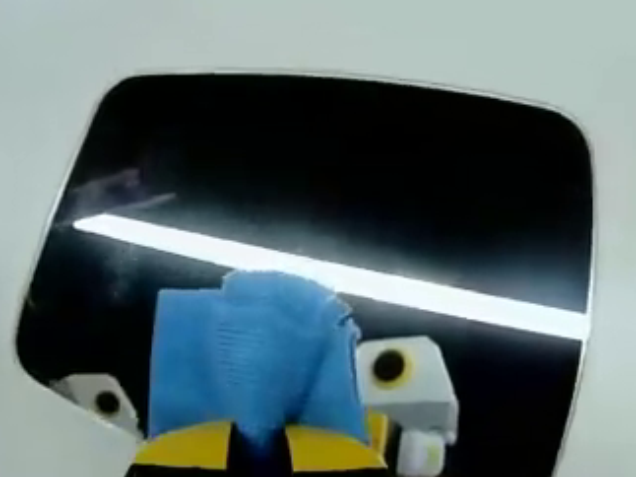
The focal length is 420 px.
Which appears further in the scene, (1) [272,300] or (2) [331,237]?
(2) [331,237]

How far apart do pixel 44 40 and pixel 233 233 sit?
239 millimetres

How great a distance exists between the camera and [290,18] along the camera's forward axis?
0.191 metres

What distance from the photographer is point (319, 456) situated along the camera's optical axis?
3.46 inches

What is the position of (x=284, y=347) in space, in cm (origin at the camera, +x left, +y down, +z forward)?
(0.9, 3.0, 11.0)

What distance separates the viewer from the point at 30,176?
7.62 inches

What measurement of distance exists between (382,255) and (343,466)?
76 mm

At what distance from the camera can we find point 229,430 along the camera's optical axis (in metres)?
0.094

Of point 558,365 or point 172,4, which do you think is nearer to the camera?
point 558,365

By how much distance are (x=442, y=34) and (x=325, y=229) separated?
0.364ft

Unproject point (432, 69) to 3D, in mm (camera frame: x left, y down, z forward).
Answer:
(-53, -73, 168)

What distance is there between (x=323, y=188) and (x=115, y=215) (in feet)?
0.303

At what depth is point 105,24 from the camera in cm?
22.3

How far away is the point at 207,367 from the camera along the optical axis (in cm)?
11.1

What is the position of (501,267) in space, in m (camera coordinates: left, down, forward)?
(-0.064, 0.010, 0.134)

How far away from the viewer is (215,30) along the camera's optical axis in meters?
0.198

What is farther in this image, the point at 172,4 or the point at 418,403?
the point at 172,4

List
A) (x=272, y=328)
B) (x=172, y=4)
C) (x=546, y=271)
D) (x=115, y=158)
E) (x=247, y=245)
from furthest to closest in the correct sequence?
(x=172, y=4) > (x=115, y=158) > (x=247, y=245) > (x=546, y=271) > (x=272, y=328)

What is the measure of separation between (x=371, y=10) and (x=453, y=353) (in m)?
0.160

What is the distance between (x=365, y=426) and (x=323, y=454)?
3.1 centimetres

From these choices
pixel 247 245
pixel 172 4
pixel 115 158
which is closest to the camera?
pixel 247 245

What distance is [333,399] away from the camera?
4.45 inches

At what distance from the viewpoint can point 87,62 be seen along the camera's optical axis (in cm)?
21.4
